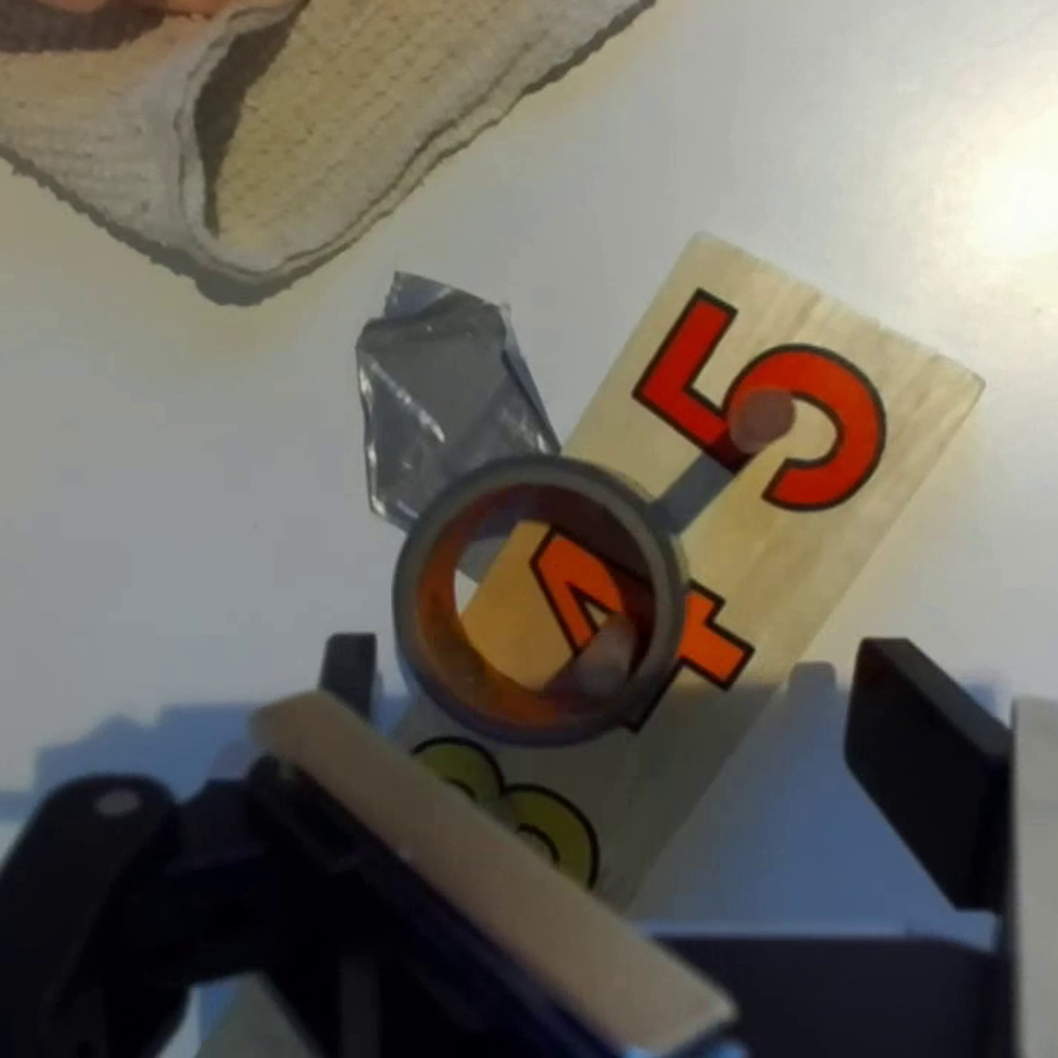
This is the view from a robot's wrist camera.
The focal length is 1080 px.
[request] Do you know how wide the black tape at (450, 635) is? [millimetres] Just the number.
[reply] 48
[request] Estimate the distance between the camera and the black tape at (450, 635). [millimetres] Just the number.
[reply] 193
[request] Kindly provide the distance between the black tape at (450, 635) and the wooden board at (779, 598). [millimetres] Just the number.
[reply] 58
